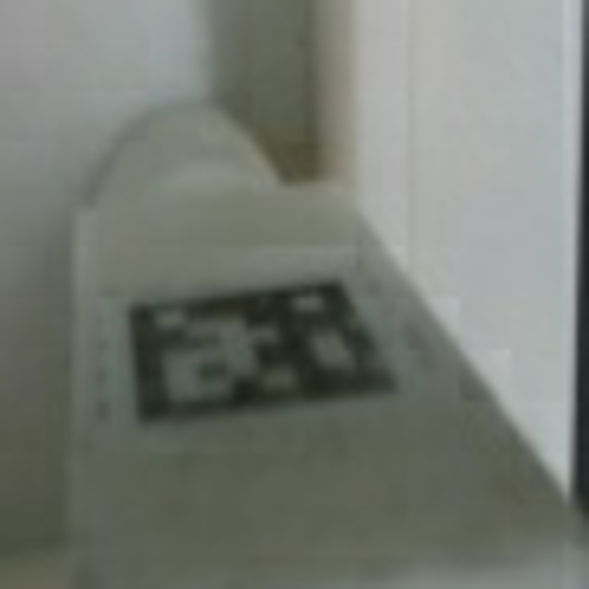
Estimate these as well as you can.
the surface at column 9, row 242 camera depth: 6 in
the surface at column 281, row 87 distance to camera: 6 in
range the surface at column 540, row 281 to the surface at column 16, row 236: 3 in
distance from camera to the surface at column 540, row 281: 5 in
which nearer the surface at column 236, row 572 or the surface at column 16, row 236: The surface at column 236, row 572
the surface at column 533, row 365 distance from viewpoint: 5 in
